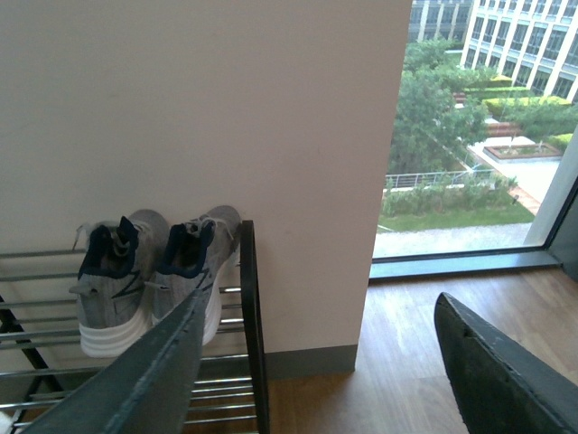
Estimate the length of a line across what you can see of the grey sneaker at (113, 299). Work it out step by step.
True size ≈ 17.9 cm
Edge pixels: (106, 356), (124, 217)
Apparent size = √((124 − 106)² + (356 − 217)²) = 140 px
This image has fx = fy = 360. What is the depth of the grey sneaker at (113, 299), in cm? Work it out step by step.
Distance from the camera = focal length × true size / apparent size = 360 × 17.9 / 140 = 46.0 cm
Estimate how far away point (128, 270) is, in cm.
45.3
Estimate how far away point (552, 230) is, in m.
1.371
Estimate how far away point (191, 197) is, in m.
0.602
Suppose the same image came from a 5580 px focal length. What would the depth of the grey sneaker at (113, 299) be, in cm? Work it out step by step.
Distance from the camera = focal length × true size / apparent size = 5580 × 17.9 / 140 = 713.4 cm
